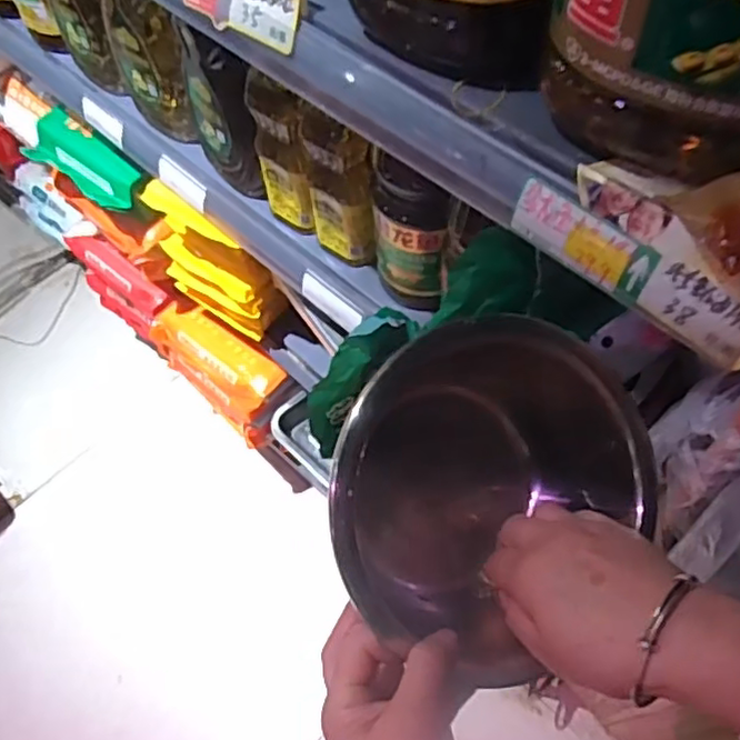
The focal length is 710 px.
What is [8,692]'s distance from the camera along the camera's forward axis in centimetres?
131.0

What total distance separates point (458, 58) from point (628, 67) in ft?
0.441

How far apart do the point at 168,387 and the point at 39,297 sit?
0.409m

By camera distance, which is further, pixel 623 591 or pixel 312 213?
pixel 312 213

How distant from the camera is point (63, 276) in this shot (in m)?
1.726

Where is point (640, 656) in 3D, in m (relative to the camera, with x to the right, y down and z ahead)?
(0.122, 0.129, 0.308)

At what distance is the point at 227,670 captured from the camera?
52.42 inches

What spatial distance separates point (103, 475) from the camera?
5.005 feet

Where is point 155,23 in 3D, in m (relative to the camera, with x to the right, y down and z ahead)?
(-0.232, -0.372, 0.797)

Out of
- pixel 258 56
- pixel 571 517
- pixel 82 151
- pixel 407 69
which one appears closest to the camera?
pixel 571 517

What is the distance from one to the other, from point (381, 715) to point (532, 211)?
297 millimetres

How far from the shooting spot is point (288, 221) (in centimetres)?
83.7

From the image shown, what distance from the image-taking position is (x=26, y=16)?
1017 millimetres

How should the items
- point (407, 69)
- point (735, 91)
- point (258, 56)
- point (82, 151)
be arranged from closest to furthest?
point (735, 91) < point (407, 69) < point (258, 56) < point (82, 151)

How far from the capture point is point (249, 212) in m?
0.880

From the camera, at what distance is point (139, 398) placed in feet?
5.238

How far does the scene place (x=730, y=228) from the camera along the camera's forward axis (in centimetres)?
35.5

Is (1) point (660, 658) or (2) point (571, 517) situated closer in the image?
(1) point (660, 658)

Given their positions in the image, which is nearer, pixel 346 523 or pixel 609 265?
pixel 346 523

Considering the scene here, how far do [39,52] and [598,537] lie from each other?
1.080 meters

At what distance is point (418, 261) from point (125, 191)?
57.5 centimetres

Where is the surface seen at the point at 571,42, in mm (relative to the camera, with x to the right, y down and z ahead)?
(106, -171, 381)

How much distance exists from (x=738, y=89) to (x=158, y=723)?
4.479 ft
